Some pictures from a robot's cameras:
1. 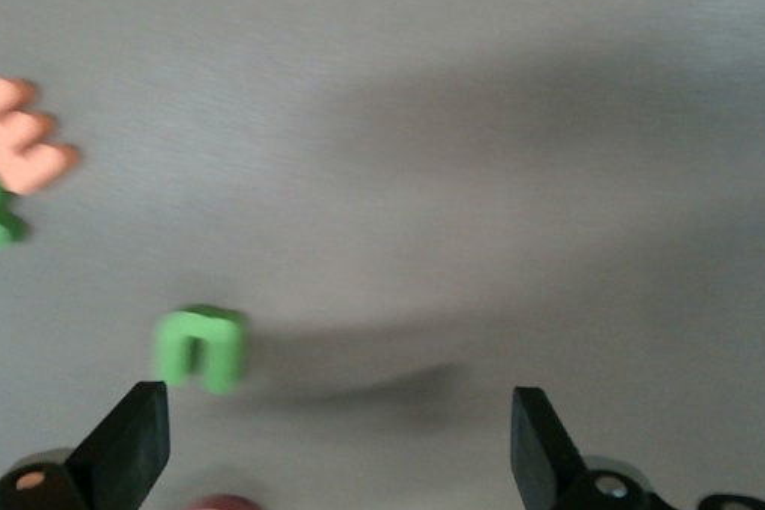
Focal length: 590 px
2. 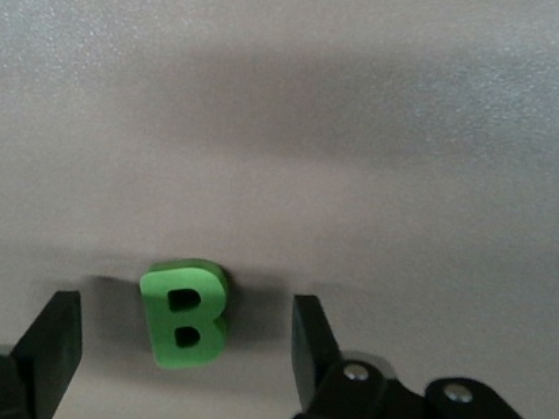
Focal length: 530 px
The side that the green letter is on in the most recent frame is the left.
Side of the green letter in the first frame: left.
